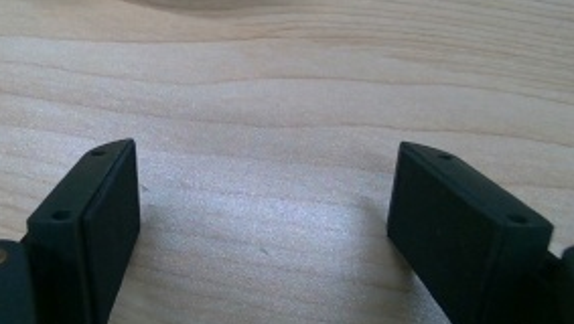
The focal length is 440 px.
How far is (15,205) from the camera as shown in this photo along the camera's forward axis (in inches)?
4.10

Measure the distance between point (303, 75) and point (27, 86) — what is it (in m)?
0.081

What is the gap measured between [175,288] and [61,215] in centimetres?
4.5

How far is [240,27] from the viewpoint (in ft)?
0.453

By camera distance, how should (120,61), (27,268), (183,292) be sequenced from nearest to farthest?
(27,268) < (183,292) < (120,61)

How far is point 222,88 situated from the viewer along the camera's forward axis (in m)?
0.127

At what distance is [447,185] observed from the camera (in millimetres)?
80

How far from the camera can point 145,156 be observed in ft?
0.377

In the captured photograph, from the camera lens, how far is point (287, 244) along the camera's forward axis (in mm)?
109

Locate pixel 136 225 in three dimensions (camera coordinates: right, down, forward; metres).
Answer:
(-0.036, 0.016, 0.103)

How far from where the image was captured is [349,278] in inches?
4.25

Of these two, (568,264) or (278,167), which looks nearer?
(568,264)

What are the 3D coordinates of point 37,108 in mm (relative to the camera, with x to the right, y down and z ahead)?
(-71, -15, 117)

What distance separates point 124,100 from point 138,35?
0.024 metres

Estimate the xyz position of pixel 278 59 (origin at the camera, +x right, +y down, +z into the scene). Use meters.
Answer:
(-0.003, -0.031, 0.134)

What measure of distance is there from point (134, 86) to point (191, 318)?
67 mm

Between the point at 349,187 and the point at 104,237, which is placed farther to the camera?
the point at 349,187

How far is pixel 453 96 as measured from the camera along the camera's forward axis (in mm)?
136

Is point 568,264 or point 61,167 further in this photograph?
point 61,167

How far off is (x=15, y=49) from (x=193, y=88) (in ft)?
0.188

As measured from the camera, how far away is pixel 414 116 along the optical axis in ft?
0.430

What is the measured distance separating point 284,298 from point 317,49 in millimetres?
75

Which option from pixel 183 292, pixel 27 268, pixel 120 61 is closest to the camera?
pixel 27 268
